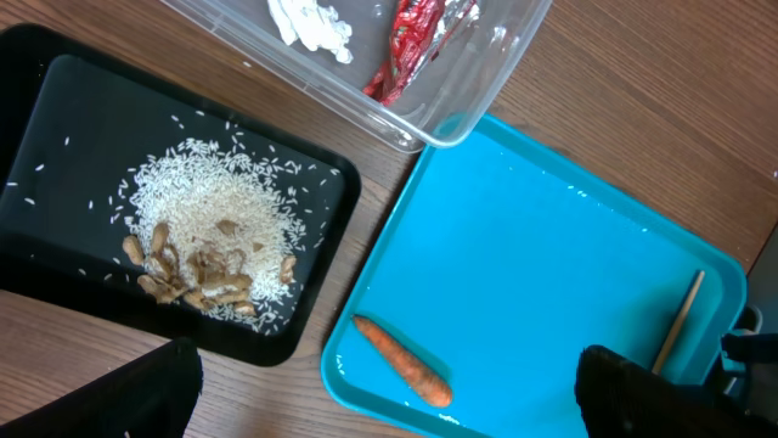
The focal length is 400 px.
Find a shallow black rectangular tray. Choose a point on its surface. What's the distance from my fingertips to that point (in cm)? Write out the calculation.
Where the fingertips would meet: pixel (386, 359), depth ≈ 9.5 cm
Shallow black rectangular tray: pixel (79, 97), depth ≈ 31.1 cm
Ahead = object depth − fingertip depth = 31.1 − 9.5 = 21.6 cm
Right of the fingertips ≈ -24.6 cm
Down from the fingertips ≈ -13.1 cm
Straight-line distance = √(ahead² + right² + down²) = √(21.6² + (-24.6)² + (-13.1)²) = 35.3 cm
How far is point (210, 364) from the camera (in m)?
0.360
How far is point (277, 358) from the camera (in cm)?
34.2
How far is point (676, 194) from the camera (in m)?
0.427
